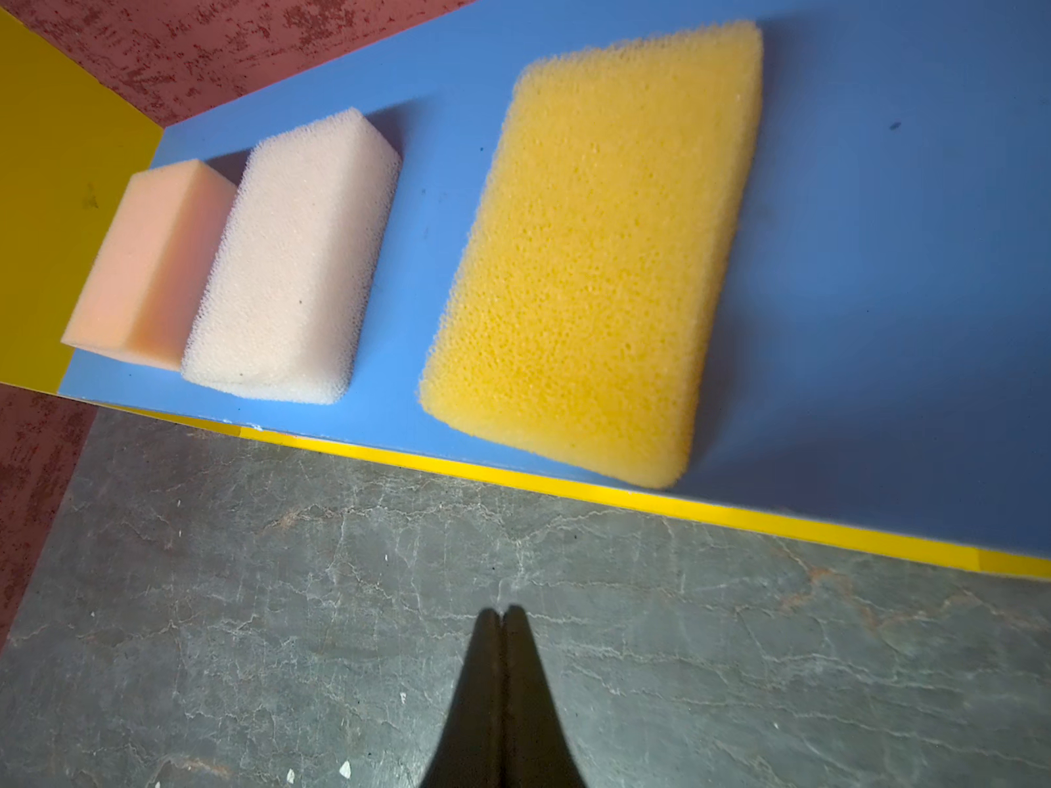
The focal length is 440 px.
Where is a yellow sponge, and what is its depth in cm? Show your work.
Position in the image: (565, 362)
Endpoints: (547, 456), (634, 42)
Size in pixels = √((634 - 547)² + (456 - 42)²) = 423 px
Actual size ≈ 11.1 cm
Distance = focal length · actual size / size in pixels = 440 · 11.1 / 423 = 11.5 cm
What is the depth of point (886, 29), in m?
0.121
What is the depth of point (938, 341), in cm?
9.7
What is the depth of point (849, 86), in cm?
12.1
